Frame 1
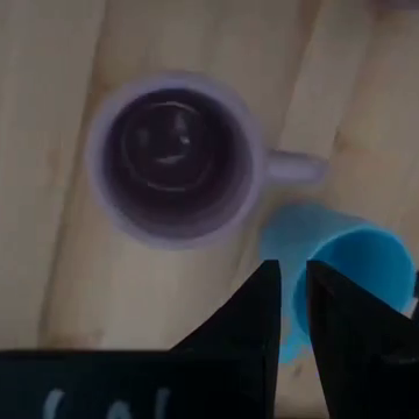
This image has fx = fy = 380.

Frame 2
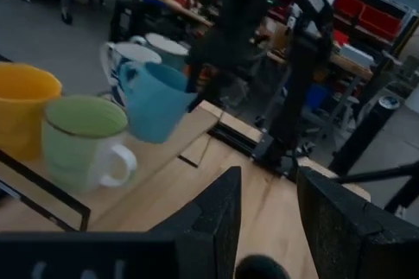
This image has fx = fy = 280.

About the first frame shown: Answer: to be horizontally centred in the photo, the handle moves left.
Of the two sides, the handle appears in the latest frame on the left.
